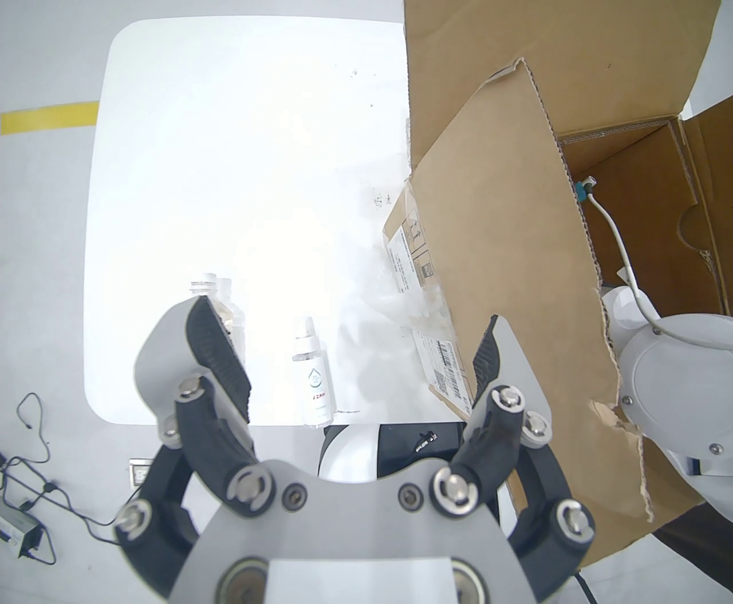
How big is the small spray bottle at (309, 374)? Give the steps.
Real span ~ 13.9 cm
Endpoints: (298, 320), (320, 427)
Span in the image = sqrt((320 - 298)**2 + (427 - 320)**2) = 109 px
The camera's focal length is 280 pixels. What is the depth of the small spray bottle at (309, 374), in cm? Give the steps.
Distance from the camera = focal length * real span / span in the image = 280 * 13.9 / 109 = 35.7 cm
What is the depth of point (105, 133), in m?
0.361
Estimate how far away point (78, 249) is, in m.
0.916
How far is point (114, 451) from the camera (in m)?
0.884
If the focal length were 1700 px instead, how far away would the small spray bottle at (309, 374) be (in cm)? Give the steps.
Distance from the camera = focal length * real span / span in the image = 1700 * 13.9 / 109 = 216.8 cm
